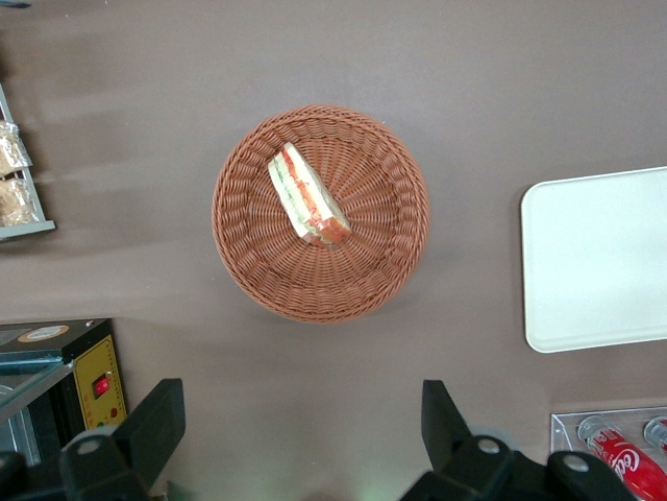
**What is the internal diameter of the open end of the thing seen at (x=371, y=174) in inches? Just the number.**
10.8

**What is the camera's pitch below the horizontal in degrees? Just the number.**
79

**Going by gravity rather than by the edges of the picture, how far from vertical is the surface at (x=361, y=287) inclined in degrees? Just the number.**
46

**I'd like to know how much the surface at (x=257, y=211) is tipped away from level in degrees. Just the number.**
2

